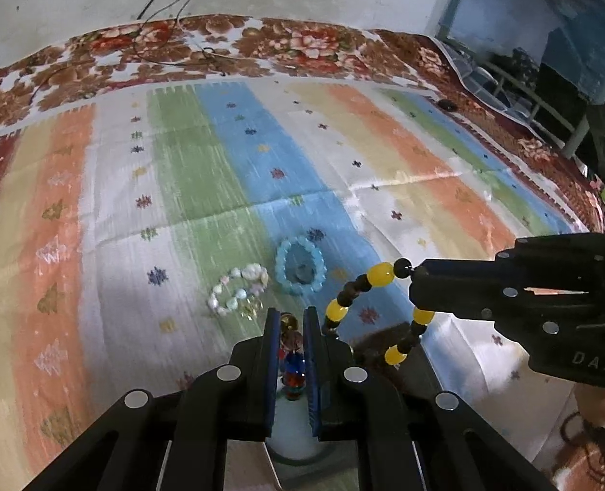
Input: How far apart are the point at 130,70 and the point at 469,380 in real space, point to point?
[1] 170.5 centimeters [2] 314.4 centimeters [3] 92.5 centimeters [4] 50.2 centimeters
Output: 3
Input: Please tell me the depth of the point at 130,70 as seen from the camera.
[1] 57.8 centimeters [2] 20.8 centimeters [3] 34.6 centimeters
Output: 1
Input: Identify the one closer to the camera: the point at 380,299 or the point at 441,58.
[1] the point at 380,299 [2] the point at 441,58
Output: 1
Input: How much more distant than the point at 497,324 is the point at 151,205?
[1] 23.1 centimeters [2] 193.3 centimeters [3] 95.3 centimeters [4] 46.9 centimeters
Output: 1
